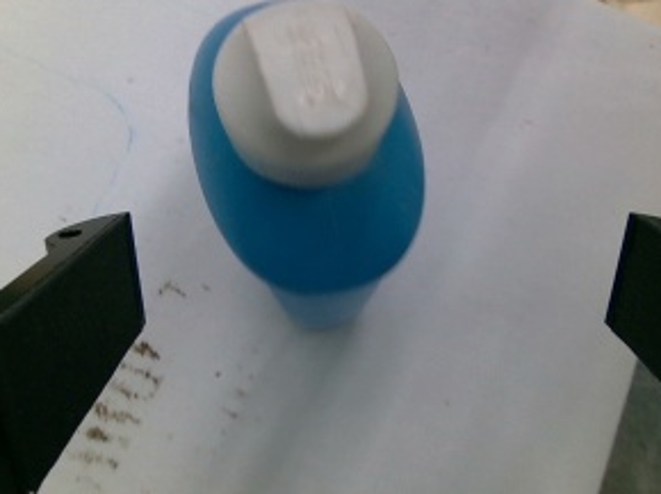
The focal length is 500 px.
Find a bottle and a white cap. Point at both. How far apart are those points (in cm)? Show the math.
Bottle: pixel (304, 142), depth: about 7.6 cm
White cap: pixel (304, 71), depth: about 7.7 cm
Difference in the image plane: about 1.1 cm
Depth difference = 7.7 - 7.6 = 0.1 cm
Distance = sqrt(difference in the image plane^2 + depth difference^2) = sqrt(1.1^2 + 0.1^2) = 1.1 cm
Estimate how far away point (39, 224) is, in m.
0.266
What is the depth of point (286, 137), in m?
0.076
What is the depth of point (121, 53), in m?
0.291
